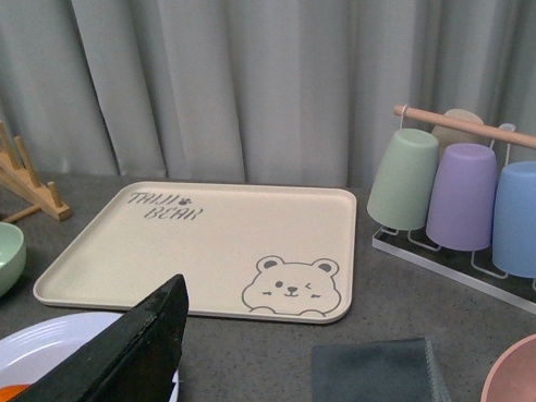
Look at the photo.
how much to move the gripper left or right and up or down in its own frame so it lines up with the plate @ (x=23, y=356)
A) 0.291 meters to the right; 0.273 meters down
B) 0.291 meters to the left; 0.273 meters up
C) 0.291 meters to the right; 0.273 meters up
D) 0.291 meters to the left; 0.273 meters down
D) 0.291 meters to the left; 0.273 meters down
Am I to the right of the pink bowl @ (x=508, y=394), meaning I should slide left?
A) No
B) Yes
A) No
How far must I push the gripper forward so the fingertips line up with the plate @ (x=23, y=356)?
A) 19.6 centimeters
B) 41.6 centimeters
A) 19.6 centimeters
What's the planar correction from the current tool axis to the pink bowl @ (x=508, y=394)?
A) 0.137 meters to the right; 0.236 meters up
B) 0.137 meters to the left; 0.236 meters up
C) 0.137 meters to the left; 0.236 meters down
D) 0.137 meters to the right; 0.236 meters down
D) 0.137 meters to the right; 0.236 meters down
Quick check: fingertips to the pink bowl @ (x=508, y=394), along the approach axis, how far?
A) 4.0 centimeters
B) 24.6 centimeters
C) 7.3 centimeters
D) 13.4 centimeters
D) 13.4 centimeters
